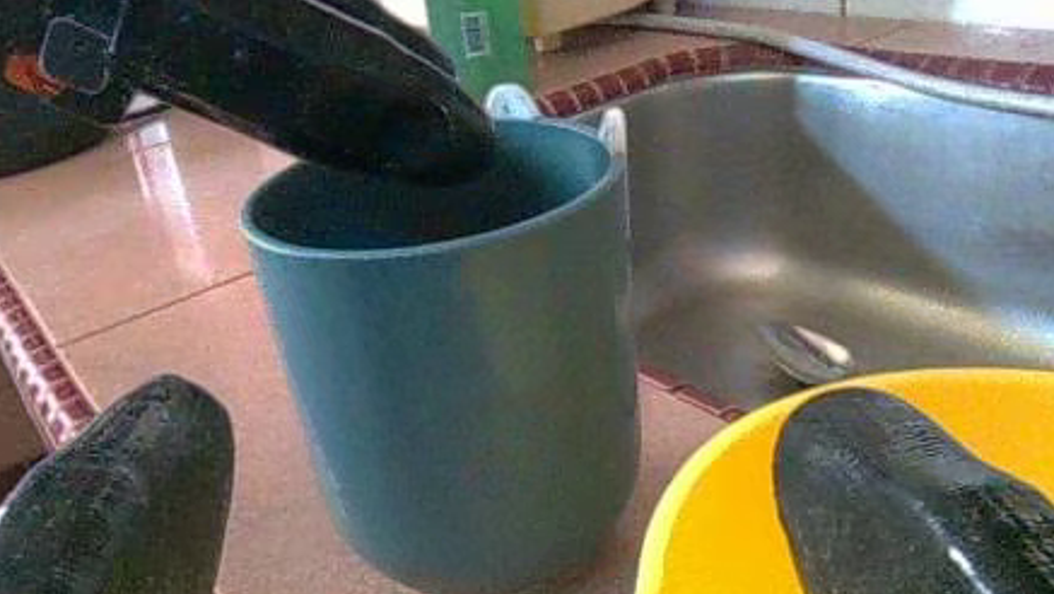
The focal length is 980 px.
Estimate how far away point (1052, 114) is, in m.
0.46
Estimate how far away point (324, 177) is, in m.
0.23
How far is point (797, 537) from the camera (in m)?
0.10
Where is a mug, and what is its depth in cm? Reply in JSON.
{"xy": [449, 322], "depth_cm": 17.8}
